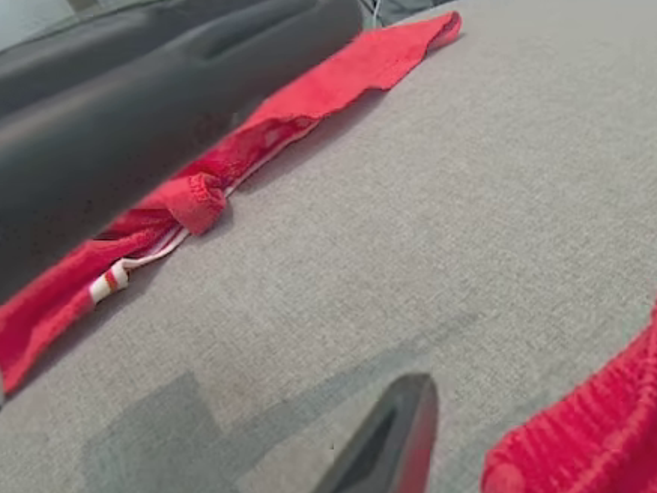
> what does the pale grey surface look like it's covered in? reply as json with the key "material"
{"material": "woven fabric"}
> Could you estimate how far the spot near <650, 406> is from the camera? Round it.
The spot near <650, 406> sits about 12cm away.
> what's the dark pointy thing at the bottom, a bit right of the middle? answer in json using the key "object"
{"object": "gripper finger"}
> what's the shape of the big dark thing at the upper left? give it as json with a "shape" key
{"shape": "long and rounded, like a cylinder"}
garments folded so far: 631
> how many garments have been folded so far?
631 garments have been folded so far.
